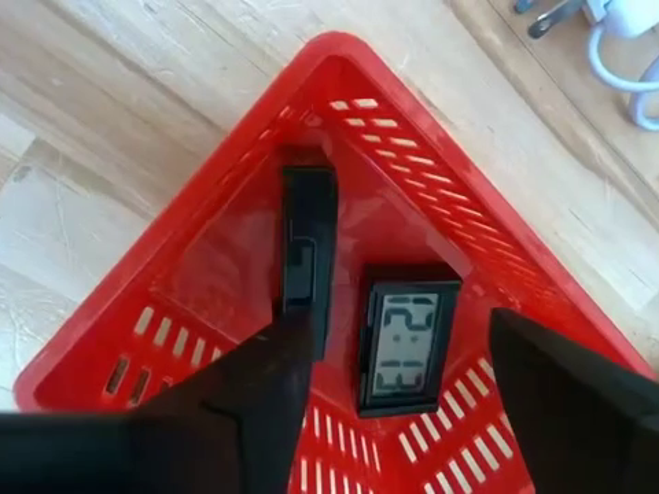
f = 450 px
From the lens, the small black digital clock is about 171 millimetres away.
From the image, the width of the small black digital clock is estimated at 34 millimetres.
